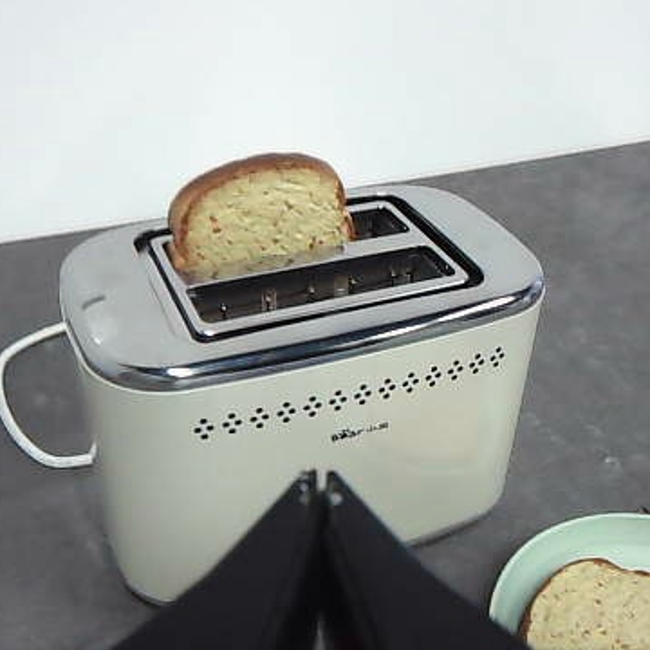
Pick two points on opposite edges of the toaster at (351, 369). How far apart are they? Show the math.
Actual size ≈ 23.3 cm
Edge pixels: (89, 424), (533, 332)
Apparent size = √((533 - 89)² + (424 - 332)²) = 453 px
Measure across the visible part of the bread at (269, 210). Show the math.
Actual size ≈ 9.8 cm
Edge pixels: (174, 233), (343, 193)
Apparent size = √((343 - 174)² + (233 - 193)²) = 174 px
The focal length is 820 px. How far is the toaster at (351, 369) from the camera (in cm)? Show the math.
Depth = focal length · actual size / apparent size = 820 · 23.3 / 453 = 42.2 cm
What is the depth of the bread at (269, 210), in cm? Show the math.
Depth = focal length · actual size / apparent size = 820 · 9.8 / 174 = 46.2 cm
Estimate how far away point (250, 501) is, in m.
0.42
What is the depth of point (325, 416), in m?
0.40
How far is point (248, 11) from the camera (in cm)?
81.1
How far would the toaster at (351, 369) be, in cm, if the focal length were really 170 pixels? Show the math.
Depth = focal length · actual size / apparent size = 170 · 23.3 / 453 = 8.7 cm
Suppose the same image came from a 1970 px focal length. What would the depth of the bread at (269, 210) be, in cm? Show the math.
Depth = focal length · actual size / apparent size = 1970 · 9.8 / 174 = 111.0 cm
